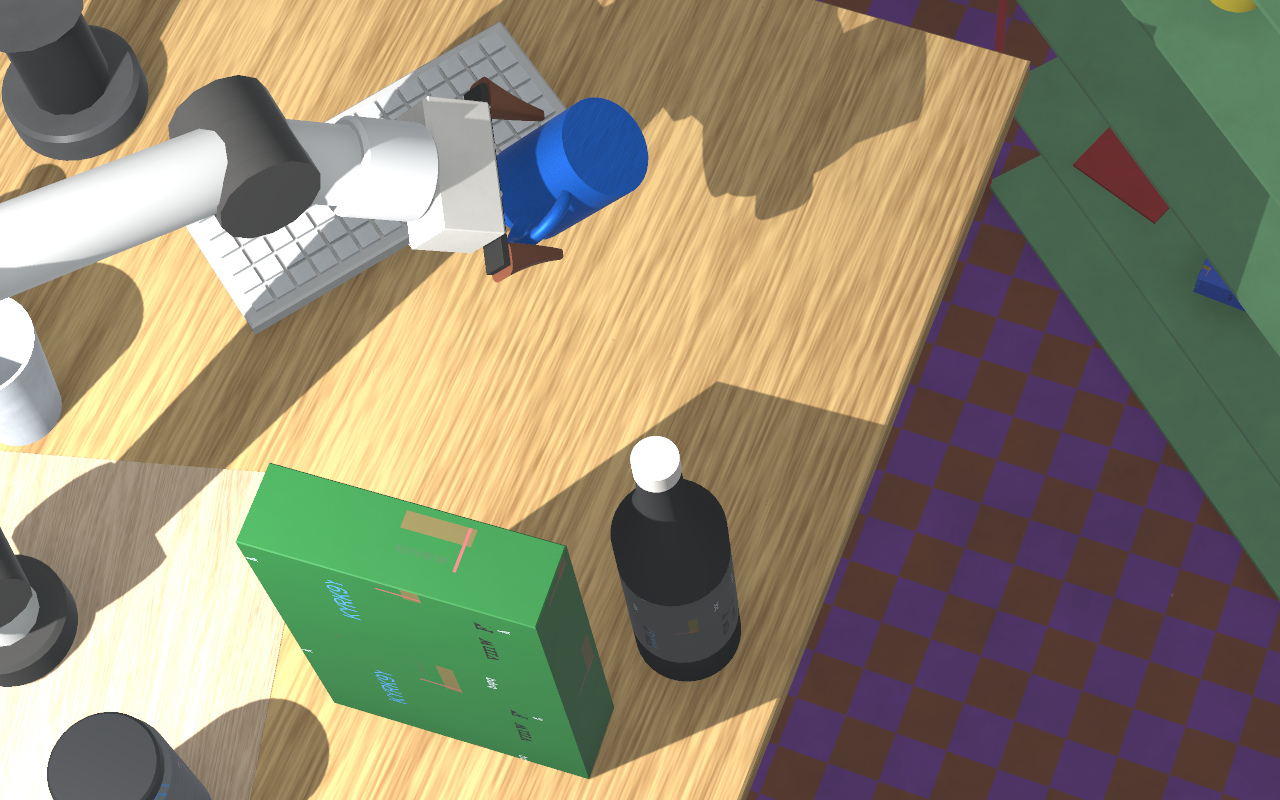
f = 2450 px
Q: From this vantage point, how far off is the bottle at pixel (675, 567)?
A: 1.55 metres from the camera.
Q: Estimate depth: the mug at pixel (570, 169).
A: Approximately 1.65 metres.
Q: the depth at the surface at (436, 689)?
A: It's about 1.62 metres away.
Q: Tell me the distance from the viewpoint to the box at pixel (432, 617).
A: Maybe 1.48 metres.
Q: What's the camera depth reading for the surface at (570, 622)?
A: About 1.52 metres.
